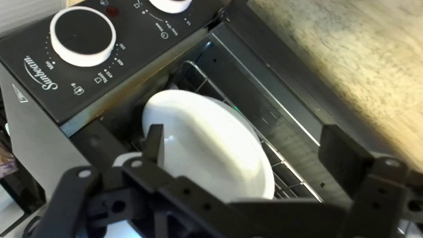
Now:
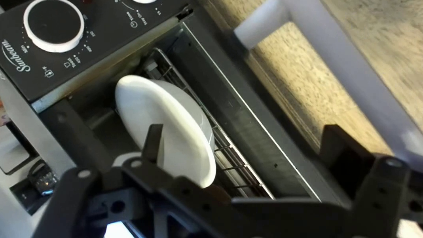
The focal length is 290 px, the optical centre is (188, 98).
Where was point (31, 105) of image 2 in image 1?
[60, 127]
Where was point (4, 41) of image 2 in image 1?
[27, 58]
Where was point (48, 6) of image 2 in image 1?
[76, 16]
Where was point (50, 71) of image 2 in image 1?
[80, 88]
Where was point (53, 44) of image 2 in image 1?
[84, 55]
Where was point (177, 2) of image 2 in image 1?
[205, 13]
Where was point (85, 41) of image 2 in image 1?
[116, 54]
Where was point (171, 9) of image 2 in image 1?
[200, 20]
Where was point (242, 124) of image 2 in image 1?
[282, 141]
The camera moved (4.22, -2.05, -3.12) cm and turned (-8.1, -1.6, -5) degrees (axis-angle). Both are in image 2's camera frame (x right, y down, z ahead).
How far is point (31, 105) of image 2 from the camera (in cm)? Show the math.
Same point in image 1: (60, 127)
Lens distortion: small
Corrected for the turn = (60, 127) rotated by (8.1, 1.6, 5) degrees = (70, 75)
Parallax in x = 70 - 31 = 39 px
Pixels from centre = 70 - 188 = -118 px
Depth = (focal length * move right - pixels from centre * move ahead) / parallax = (290 * 4.22 - (-118) * (-3.12)) / 39 = (1223.8 - 368.16) / 39 = 855.64 / 39 = 21.9 cm
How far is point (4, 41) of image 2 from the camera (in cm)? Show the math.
Same point in image 1: (27, 58)
Lens distortion: small
Corrected for the turn = (27, 58) rotated by (8.1, 1.6, 5) degrees = (38, 2)
Parallax in y = 2 - 41 = -39 px
Pixels from centre = 2 - 98 = -96 px
Depth = (focal length * move down - pixels from centre * move ahead) / parallax = (290 * (-2.05) - (-96) * (-3.12)) / (-39) = (-594.5 - 299.52) / (-39) = -894.02 / (-39) = 22.9 cm
